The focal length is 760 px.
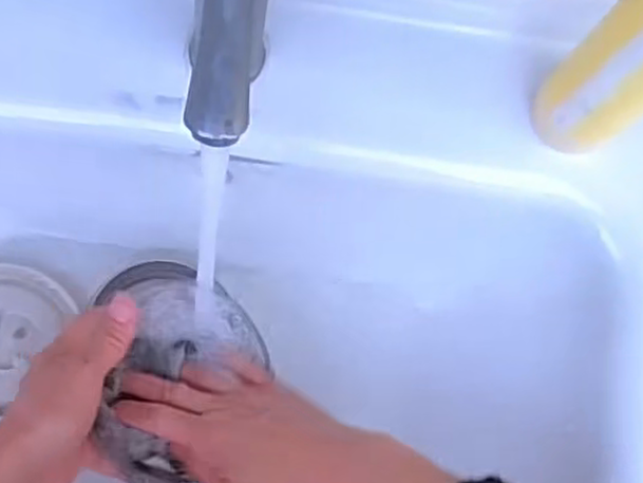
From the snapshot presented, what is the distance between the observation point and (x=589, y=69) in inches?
18.28

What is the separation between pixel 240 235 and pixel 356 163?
0.105 m

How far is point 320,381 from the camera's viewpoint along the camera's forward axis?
2.014ft

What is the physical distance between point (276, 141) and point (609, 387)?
0.974 feet

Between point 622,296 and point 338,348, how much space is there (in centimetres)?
21.0

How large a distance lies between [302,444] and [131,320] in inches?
4.52

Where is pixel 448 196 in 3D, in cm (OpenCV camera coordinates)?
(8.9, -2.8, 57.8)

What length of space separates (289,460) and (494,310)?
23.9 cm

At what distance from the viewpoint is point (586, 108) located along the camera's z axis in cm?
47.4

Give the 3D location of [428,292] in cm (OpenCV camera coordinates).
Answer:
(7.9, 4.2, 58.9)

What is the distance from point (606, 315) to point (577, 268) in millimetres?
37

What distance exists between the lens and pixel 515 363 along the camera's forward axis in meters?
0.553

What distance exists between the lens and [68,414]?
36.1 centimetres

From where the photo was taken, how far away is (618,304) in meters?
0.511

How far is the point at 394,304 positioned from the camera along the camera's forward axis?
59.9 centimetres

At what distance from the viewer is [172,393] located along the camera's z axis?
42.8 centimetres

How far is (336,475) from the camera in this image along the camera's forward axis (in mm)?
367

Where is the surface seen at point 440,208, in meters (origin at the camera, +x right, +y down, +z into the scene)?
(0.085, -0.019, 0.581)
